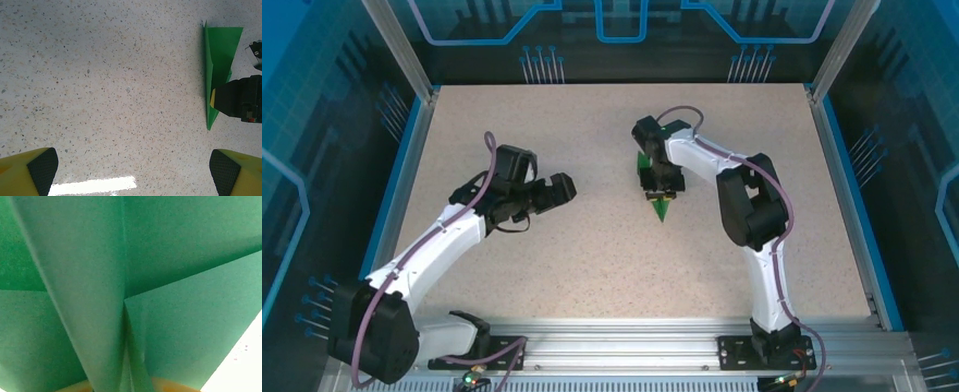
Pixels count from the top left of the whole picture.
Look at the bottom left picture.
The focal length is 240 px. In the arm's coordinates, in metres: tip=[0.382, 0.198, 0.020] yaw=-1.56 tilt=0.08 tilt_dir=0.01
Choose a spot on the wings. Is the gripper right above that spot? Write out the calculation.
Wings: at (190, 270)
Spot straight below the gripper: (126, 388)
Offset right in the picture ~ 0.020 m
Offset up in the picture ~ 0.046 m
Picture right, in the arm's axes = (cos(yaw), sin(yaw)) = (cos(-1.56), sin(-1.56)) = (0.011, -1.000)
Picture up, in the arm's axes = (-sin(yaw), cos(yaw)) = (1.000, 0.011)
Move = offset right * picture right + offset up * picture up = 0.020 * (0.011, -1.000) + 0.046 * (1.000, 0.011) = (0.046, -0.019) m
Target = tip + move = (0.382, 0.198) + (0.046, -0.019) = (0.428, 0.179) m
Length of the move = sqrt(0.046**2 + (-0.019)**2) = 0.050 m
Lined up (within 0.02 m)? 0.050 >= 0.02, so no
